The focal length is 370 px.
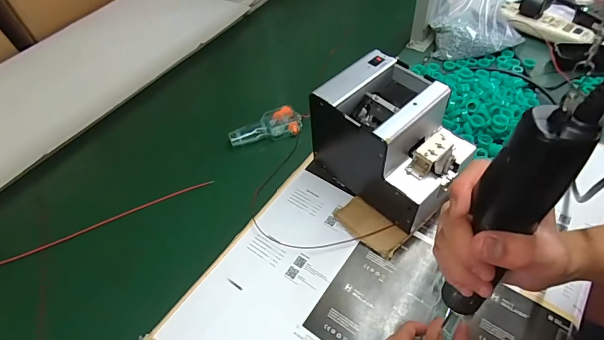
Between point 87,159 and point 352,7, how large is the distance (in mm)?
801

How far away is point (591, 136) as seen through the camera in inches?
7.44

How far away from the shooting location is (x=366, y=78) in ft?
1.591

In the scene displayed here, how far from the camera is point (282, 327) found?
0.445 metres

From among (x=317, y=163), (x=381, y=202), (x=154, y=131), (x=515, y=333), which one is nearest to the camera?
(x=515, y=333)

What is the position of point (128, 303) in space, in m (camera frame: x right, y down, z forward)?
(-0.264, 0.203, 0.569)

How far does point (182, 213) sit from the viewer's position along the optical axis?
0.633m

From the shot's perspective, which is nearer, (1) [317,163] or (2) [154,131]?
(1) [317,163]

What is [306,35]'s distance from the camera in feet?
3.524

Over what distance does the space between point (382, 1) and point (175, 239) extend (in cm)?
91.9

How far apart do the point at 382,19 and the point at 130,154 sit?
30.61 inches

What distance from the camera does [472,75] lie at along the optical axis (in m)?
0.655

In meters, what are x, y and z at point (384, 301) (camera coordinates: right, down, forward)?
(0.101, 0.161, 0.457)

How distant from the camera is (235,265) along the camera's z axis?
49.4 cm

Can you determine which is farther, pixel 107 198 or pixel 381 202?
pixel 107 198

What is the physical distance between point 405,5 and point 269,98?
500 mm

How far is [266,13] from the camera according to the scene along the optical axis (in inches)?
39.15

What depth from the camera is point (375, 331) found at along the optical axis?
1.437 feet

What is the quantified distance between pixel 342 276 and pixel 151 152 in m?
0.587

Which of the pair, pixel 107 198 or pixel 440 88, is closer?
pixel 440 88

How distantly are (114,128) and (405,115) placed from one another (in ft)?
2.157

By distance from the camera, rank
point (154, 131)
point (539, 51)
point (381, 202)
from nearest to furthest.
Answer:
point (381, 202), point (539, 51), point (154, 131)

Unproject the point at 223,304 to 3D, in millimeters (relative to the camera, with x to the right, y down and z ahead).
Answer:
(-98, 167, 464)
